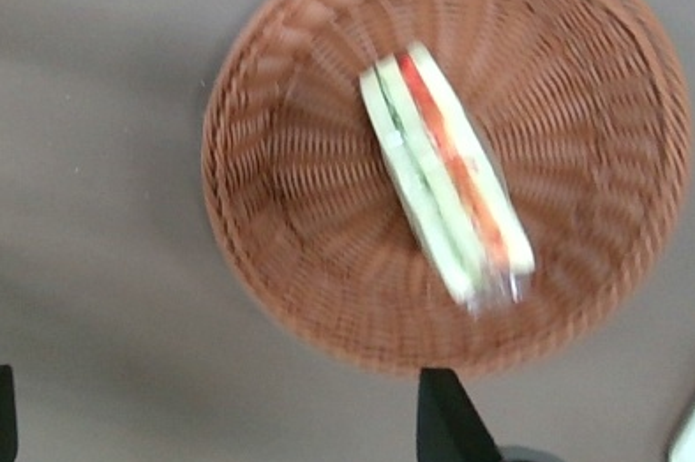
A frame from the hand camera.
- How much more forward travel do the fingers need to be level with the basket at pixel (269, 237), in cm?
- 29.9 cm
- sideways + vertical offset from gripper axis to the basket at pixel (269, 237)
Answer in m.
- Right 0.011 m / down 0.052 m
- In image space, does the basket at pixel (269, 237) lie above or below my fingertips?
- Above
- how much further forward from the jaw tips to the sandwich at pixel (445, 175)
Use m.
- 0.218 m
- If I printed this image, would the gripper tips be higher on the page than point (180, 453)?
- Yes
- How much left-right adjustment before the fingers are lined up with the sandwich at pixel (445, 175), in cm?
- Right 10.9 cm
